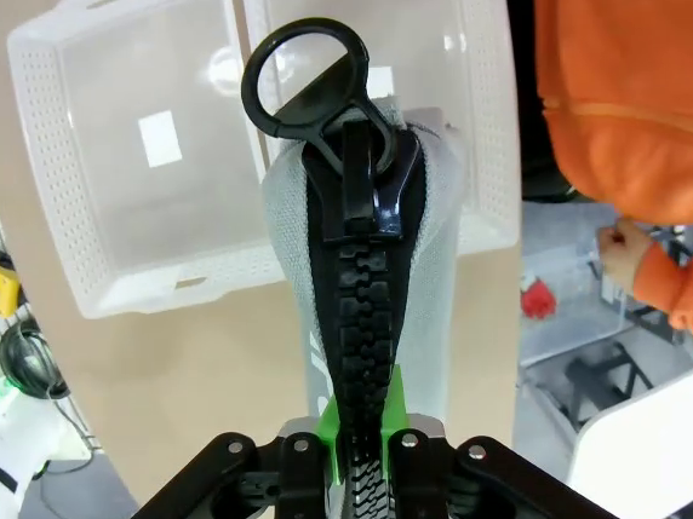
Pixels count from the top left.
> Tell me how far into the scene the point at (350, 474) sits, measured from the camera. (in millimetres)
about 118 millimetres
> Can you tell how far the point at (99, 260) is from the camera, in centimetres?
about 41.4 centimetres
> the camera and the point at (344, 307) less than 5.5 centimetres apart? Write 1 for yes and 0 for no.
0
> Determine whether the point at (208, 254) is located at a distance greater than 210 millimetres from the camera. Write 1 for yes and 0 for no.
1
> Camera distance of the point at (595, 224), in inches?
about 59.1 inches
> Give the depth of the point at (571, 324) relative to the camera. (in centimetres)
about 159.5 centimetres
